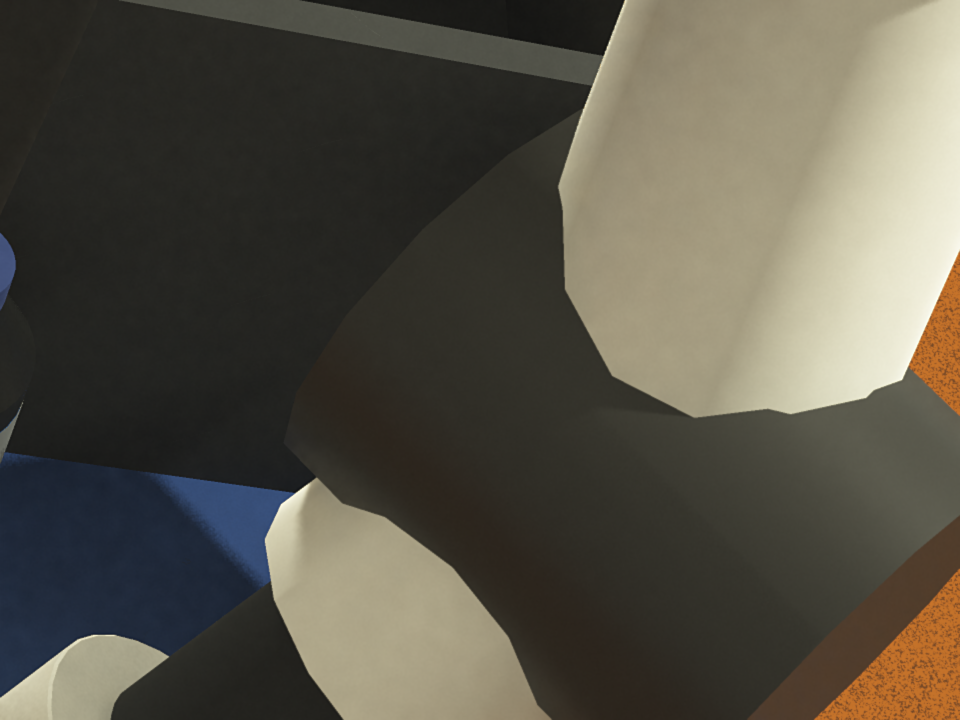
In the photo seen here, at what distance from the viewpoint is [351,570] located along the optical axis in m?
0.654

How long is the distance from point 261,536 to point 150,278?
0.395 ft

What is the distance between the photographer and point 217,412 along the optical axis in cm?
106.3

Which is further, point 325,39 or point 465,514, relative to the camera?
point 325,39

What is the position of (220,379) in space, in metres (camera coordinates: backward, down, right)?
(-1.049, 0.006, -0.082)

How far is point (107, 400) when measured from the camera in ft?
3.461

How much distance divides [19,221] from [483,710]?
0.372 metres

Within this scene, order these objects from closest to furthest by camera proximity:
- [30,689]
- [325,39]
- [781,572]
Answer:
1. [781,572]
2. [30,689]
3. [325,39]

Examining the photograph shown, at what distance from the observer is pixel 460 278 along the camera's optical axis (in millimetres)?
628

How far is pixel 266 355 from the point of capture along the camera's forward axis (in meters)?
1.039

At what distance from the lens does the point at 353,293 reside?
1.016m

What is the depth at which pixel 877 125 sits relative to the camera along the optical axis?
0.593 m

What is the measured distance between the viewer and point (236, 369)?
1045 millimetres

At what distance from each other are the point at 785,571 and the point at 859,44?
9.8 centimetres

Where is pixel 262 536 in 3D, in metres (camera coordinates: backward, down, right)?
(-1.088, 0.058, -0.071)

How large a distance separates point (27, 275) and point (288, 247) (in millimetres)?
79

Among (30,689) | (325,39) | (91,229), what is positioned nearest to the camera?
(30,689)

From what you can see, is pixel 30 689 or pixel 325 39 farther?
pixel 325 39

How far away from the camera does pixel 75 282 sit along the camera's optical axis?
3.296ft

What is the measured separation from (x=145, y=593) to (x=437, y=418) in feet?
1.466

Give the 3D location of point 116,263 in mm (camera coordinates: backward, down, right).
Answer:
(-998, -29, -109)

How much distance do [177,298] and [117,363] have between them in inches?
1.52

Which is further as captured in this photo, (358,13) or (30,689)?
(358,13)
